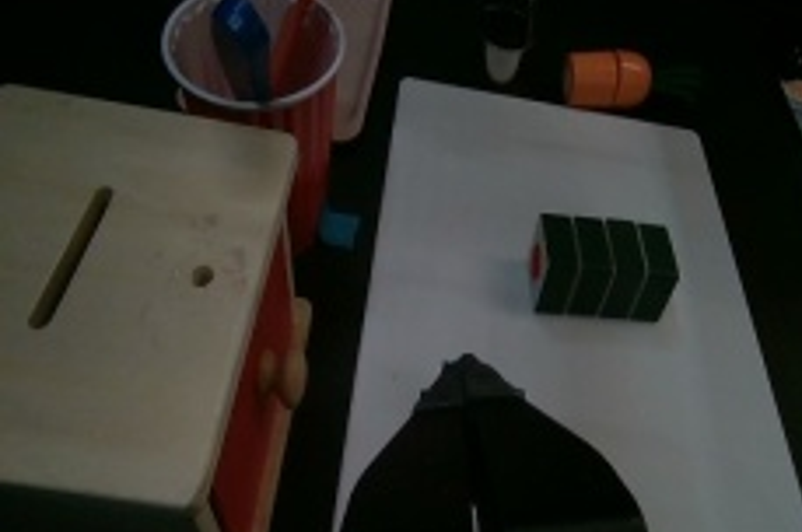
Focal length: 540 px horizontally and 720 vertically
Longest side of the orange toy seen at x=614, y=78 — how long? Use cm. It comes to about 7.9 cm.
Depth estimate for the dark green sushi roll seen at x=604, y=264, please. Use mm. I'd estimate 345 mm.
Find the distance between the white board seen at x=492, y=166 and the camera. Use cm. 44.7 cm.
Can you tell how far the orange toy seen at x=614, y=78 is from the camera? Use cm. Close to 49.2 cm.
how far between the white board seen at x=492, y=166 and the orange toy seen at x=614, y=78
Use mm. About 142 mm.
